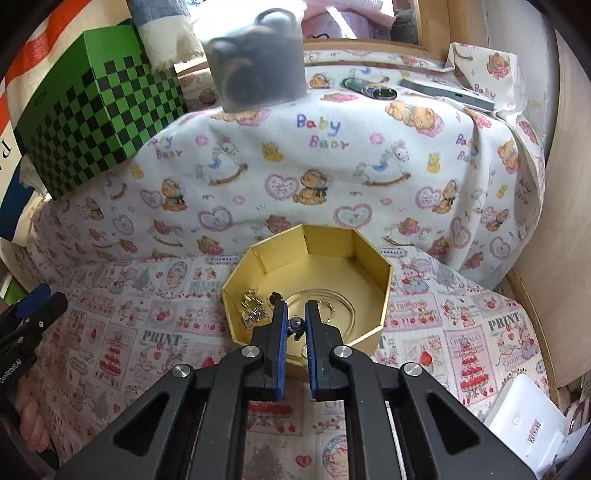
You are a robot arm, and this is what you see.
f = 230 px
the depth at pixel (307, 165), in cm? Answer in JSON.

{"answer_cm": 16.7}

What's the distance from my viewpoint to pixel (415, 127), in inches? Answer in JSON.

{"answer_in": 5.2}

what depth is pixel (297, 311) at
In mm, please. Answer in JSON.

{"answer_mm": 184}

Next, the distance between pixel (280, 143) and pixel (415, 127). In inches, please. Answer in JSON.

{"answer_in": 4.0}

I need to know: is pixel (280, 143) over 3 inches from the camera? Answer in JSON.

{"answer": true}

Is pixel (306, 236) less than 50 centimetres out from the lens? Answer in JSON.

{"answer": true}

